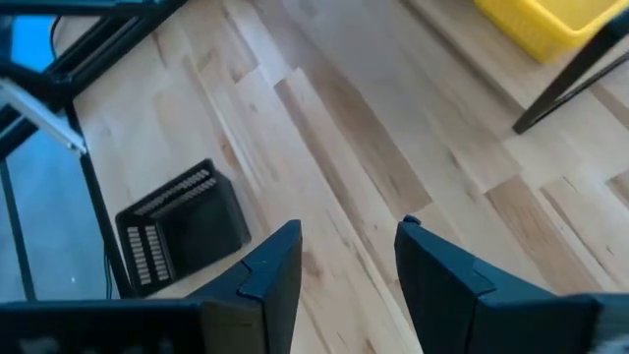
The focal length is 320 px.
Input: Give me the width of the black basket located at (182, 227), please. Report lengths in millimetres. Reply in plain English.
Output: The estimated width of the black basket located at (182, 227) is 150 mm.
Input: The black basket located at (182, 227) or the yellow basket located at (551, 26): which one is farther away from the camera? Reply in plain English.
Output: Between the black basket located at (182, 227) and the yellow basket located at (551, 26), the object deeper in the scene is the black basket.
